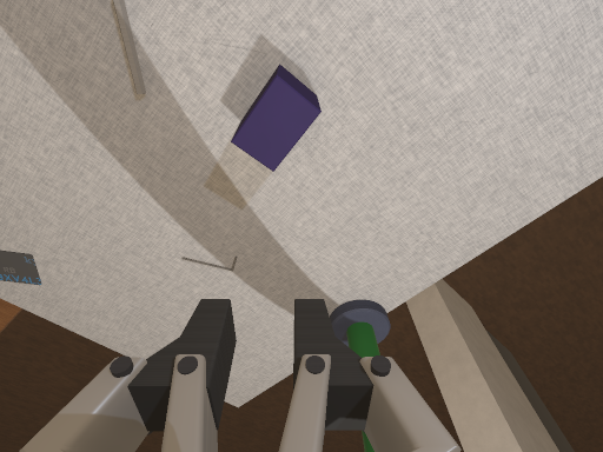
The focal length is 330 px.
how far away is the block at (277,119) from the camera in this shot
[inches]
approx. 10.5 inches
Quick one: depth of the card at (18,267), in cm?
approx. 43.0 centimetres
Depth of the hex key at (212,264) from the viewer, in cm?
approx. 43.3 centimetres
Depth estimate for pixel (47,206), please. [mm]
approx. 382 millimetres
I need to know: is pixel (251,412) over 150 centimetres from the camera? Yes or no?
yes
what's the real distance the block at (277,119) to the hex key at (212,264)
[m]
approx. 0.237 metres
